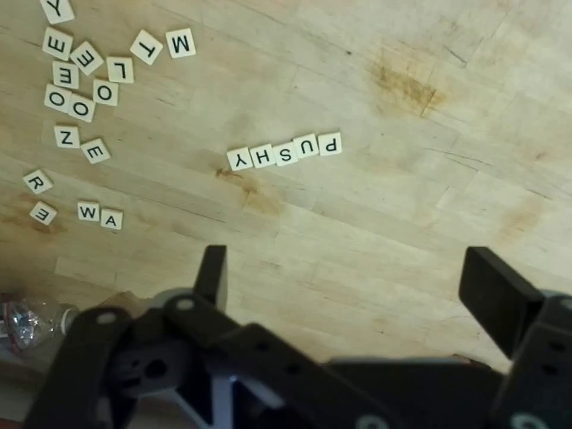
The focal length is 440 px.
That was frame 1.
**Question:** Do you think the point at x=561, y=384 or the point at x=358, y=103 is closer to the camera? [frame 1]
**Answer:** the point at x=561, y=384

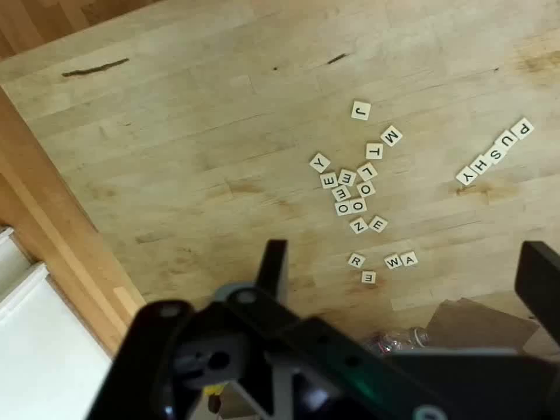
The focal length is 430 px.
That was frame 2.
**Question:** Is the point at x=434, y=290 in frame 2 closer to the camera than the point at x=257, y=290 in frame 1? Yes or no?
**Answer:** no

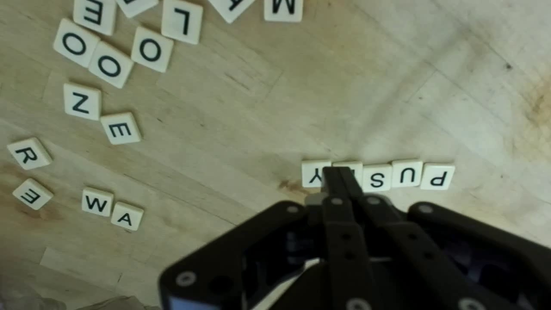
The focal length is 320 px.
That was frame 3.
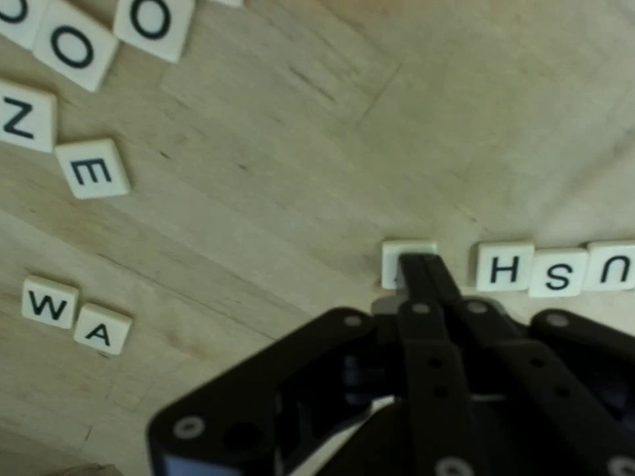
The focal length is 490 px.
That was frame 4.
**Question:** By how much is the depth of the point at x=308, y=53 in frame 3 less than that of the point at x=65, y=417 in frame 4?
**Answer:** 2.2 inches

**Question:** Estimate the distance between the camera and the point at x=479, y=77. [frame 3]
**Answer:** 6.8 inches

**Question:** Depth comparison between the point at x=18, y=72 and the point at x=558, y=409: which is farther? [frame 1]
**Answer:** the point at x=18, y=72

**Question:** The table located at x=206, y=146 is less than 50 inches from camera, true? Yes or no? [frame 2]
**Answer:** yes

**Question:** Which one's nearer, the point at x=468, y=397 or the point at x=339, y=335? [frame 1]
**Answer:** the point at x=468, y=397

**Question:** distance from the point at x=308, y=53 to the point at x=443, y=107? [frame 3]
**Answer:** 3.3 inches

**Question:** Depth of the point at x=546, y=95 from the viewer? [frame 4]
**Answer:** 5.5 inches

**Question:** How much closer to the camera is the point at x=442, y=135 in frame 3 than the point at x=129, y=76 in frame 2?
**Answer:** 12.1 inches

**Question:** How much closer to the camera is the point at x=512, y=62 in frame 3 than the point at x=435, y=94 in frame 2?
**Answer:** 10.9 inches

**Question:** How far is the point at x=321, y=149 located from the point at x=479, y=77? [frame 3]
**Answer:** 3.7 inches

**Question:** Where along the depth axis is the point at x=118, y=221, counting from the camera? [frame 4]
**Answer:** 6.7 inches

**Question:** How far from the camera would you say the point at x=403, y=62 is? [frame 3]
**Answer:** 6.6 inches

